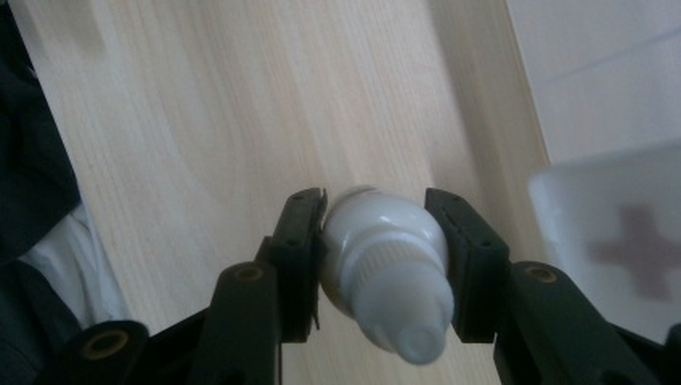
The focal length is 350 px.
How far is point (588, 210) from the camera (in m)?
0.108
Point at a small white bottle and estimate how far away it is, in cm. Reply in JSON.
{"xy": [383, 278], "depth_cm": 6.9}
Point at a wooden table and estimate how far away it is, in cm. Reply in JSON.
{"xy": [199, 105], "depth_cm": 16.0}
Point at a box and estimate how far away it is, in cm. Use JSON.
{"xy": [627, 247], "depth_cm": 10.4}
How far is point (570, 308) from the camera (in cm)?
6.0
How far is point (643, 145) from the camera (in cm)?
17.1
